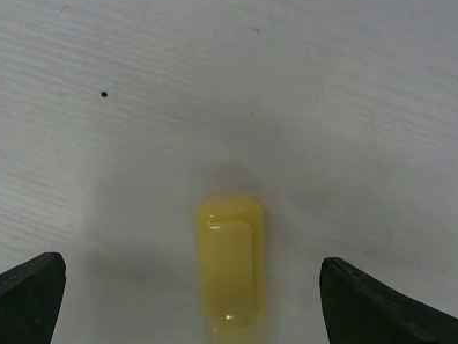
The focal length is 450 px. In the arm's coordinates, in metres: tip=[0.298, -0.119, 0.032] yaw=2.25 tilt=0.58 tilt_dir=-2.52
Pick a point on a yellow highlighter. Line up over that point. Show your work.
Yellow highlighter: at (229, 222)
Going straight down, the gripper lands at: (189, 244)
Error right in the picture ~ 0.014 m
Error up in the picture ~ 0.012 m
Picture right, in the arm's axes = (cos(yaw), sin(yaw)) = (cos(2.25), sin(2.25)) = (-0.628, 0.778)
Picture up, in the arm's axes = (-sin(yaw), cos(yaw)) = (-0.778, -0.628)
Move = error right * picture right + error up * picture up = 0.014 * (-0.628, 0.778) + 0.012 * (-0.778, -0.628) = (-0.018, 0.003) m
Target = tip + move = (0.298, -0.119) + (-0.018, 0.003) = (0.280, -0.116) m
Length of the move = sqrt((-0.018)**2 + 0.003**2) = 0.018 m
Lined up already (within 0.02 m)? 0.018 < 0.02, so yes
